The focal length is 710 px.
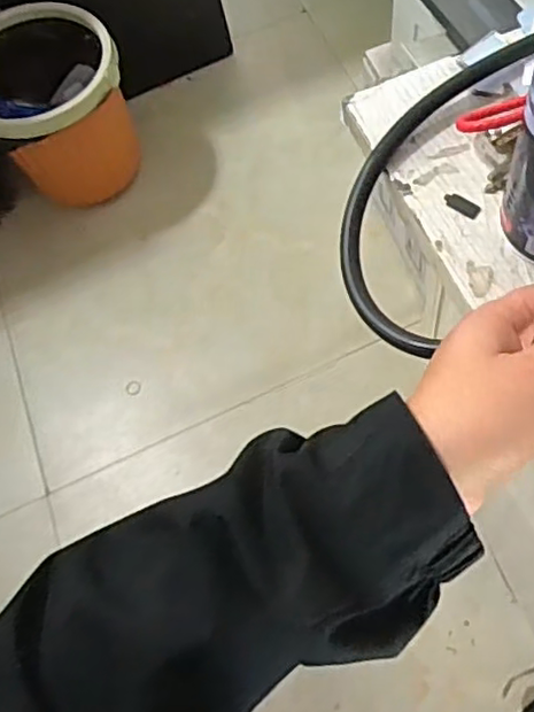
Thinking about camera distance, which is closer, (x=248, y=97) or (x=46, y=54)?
(x=46, y=54)

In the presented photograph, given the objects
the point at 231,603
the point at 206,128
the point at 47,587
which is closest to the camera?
the point at 231,603

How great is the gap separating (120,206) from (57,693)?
3.950ft

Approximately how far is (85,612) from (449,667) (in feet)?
2.711

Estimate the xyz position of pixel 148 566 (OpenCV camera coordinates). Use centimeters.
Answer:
(-4.6, 8.3, 30.9)

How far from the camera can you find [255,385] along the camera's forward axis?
4.269ft

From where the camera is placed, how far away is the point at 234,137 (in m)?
1.381

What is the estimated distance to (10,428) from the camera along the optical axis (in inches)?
49.40

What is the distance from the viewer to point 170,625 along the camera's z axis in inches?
11.49

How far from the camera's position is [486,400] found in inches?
11.28

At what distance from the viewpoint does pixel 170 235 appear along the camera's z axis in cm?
134.8

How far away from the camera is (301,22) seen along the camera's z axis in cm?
152.4

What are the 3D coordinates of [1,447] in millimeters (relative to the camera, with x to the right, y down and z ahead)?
(-427, 140, 1244)

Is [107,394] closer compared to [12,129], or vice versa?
[12,129]

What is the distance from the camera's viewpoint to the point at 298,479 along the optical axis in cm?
29.0

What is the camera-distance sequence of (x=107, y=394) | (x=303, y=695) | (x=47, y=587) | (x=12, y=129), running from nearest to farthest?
(x=47, y=587) → (x=303, y=695) → (x=12, y=129) → (x=107, y=394)

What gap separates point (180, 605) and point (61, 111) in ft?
3.571

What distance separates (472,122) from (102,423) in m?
0.939

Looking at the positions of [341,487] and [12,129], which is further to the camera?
[12,129]

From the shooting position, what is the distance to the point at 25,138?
1.162m

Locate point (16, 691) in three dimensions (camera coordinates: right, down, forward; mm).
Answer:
(-91, 121, 295)

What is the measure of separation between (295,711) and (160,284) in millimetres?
704

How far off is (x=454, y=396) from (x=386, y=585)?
0.077 metres
